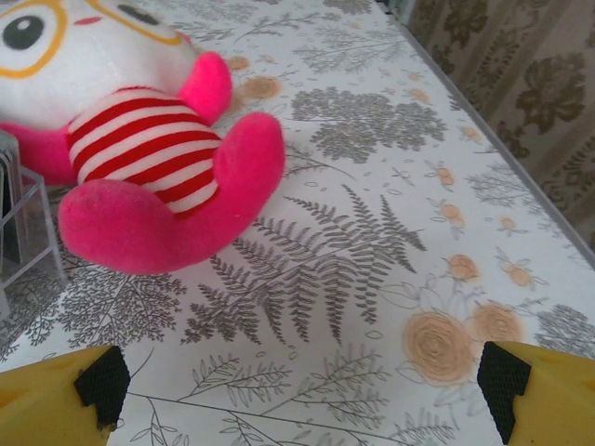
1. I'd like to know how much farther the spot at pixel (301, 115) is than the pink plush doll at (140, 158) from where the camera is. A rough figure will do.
12 centimetres more distance.
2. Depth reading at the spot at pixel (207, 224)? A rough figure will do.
Roughly 18 centimetres from the viewpoint.
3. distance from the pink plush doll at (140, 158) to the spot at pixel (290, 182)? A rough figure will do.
Around 11 centimetres.
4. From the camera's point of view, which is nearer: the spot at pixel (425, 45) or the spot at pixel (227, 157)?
The spot at pixel (227, 157), I think.
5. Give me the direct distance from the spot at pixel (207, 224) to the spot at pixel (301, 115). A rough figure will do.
About 15 centimetres.
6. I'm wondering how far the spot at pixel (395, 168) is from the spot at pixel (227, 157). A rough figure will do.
I get 15 centimetres.
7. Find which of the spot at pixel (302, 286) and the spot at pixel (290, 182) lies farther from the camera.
Farther: the spot at pixel (290, 182)
